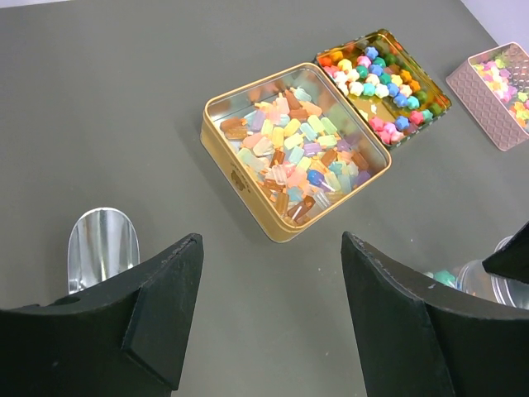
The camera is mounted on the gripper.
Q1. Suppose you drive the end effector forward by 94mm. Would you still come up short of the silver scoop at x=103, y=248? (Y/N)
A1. N

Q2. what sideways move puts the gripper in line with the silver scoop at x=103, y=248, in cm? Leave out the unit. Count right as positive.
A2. -14.9

